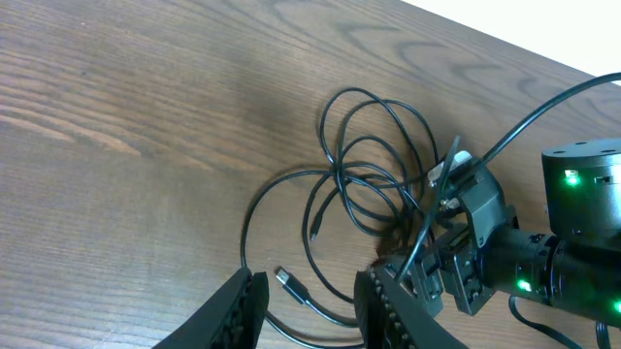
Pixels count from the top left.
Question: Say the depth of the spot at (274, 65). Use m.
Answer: 0.402 m

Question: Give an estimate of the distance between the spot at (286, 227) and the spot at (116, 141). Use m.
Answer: 0.195 m

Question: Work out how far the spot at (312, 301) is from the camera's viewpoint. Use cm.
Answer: 32.9 cm

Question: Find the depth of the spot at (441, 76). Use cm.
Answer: 49.0 cm

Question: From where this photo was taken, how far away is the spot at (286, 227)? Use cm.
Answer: 34.5 cm

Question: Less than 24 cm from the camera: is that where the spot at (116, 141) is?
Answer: no

